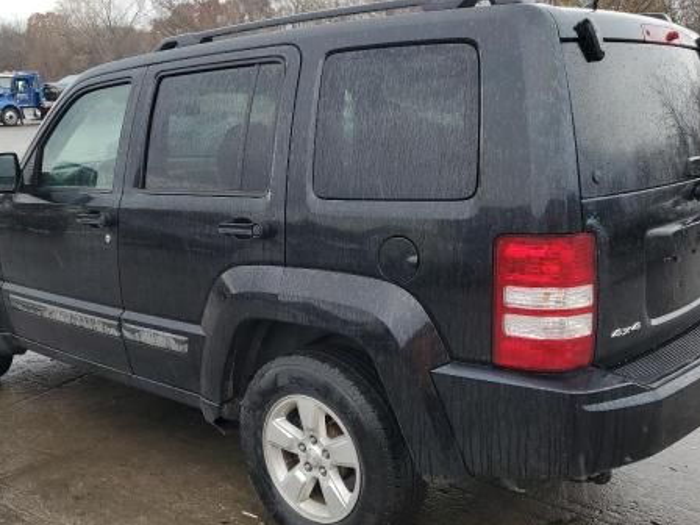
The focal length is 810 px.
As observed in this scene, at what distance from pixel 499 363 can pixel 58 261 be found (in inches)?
98.8

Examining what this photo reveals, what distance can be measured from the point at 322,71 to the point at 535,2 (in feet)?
2.61

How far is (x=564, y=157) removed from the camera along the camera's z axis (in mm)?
2502

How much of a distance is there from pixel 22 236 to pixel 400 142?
8.21ft

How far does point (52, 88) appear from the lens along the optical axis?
146ft

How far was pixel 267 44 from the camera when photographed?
10.7 ft

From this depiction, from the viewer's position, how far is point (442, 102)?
8.89 feet

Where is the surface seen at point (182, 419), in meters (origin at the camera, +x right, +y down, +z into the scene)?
(-0.95, 0.89, 4.54)

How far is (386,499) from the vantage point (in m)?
2.87

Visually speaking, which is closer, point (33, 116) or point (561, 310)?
point (561, 310)

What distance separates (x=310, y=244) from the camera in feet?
9.75

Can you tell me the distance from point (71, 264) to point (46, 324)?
1.48 feet

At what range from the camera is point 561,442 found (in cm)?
252

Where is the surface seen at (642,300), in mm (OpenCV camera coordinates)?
(987, 130, 2794)

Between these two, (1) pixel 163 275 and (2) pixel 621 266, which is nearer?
(2) pixel 621 266

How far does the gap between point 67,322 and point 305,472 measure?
5.51ft

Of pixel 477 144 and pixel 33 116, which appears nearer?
pixel 477 144

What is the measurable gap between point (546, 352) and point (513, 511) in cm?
122

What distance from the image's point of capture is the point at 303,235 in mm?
2992

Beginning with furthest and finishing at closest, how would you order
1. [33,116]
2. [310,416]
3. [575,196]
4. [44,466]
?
[33,116]
[44,466]
[310,416]
[575,196]

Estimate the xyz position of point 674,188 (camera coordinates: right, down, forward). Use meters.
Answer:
(1.14, -0.26, 2.95)

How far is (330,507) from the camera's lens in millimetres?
3063

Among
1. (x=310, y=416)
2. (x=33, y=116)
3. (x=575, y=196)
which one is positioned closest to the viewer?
(x=575, y=196)
